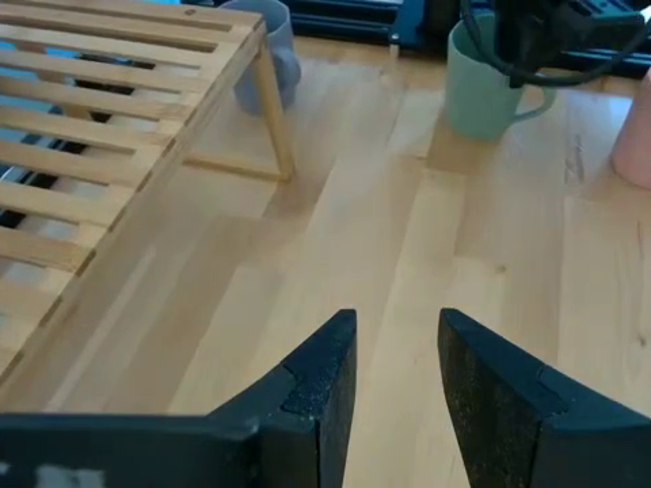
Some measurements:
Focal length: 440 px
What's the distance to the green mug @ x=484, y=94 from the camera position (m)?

Around 0.420 meters.

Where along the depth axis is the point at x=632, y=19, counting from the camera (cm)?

Around 28.4 centimeters.

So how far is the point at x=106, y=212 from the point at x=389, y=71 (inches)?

Around 16.9 inches.

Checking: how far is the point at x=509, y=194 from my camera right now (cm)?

Around 42.9 centimeters.

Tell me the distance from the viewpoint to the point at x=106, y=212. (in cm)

Around 23.8 centimeters.

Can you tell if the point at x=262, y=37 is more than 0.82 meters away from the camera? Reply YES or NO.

NO.

